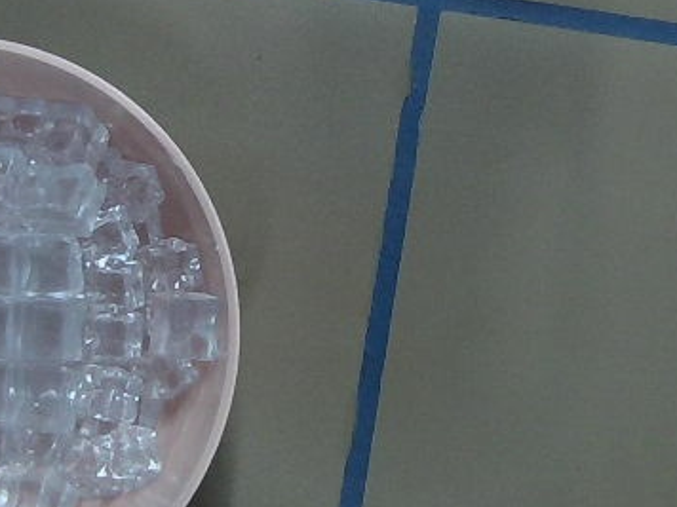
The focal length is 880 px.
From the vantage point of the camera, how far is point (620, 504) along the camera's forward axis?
395 mm

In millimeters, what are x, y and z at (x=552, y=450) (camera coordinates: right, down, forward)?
(94, 87, 394)

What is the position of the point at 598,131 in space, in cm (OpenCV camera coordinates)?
(11.6, -5.4, 39.3)

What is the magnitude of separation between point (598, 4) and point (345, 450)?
22.9 centimetres

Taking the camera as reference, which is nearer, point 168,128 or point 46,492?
point 46,492

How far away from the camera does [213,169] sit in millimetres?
390

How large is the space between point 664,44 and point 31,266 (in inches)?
11.30

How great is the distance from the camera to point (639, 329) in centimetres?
39.5

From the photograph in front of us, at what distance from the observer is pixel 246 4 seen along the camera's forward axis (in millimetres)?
390

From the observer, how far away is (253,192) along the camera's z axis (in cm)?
39.0

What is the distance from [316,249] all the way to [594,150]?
0.131 metres

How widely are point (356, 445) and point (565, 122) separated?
0.561 ft

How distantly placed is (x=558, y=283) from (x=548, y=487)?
89 millimetres

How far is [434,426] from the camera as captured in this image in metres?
0.393

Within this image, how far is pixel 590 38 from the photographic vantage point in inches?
15.48

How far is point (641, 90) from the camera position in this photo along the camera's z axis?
0.394 m

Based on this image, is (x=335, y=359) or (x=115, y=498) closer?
(x=115, y=498)

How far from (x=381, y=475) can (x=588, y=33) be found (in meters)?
0.218

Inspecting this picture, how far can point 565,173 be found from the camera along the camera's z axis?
15.49 inches

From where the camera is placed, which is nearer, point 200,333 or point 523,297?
point 200,333

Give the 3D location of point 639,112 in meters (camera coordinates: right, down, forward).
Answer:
(0.134, -0.063, 0.394)
